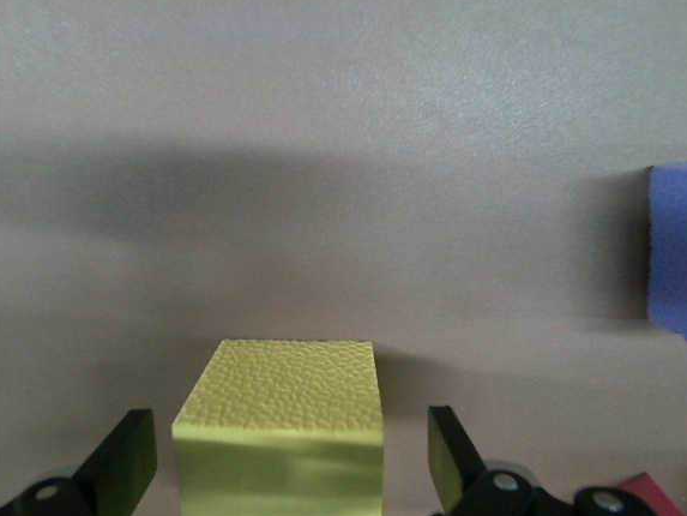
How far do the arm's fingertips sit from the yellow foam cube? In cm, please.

~4.0 cm

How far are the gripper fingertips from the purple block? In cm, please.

~13.9 cm

